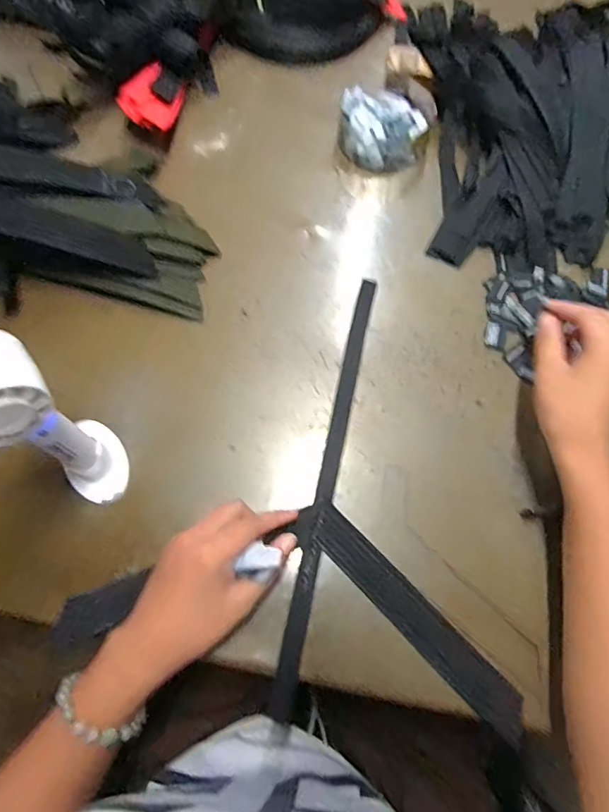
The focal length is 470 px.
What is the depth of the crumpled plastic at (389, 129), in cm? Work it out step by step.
Edge pixels: (338, 130), (429, 129)
Physical size ≈ 9.9 cm
Size in the image = √((429 − 338)² + (130 − 129)²) = 91 px
Distance from the camera = focal length × physical size / size in the image = 470 × 9.9 / 91 = 51.1 cm
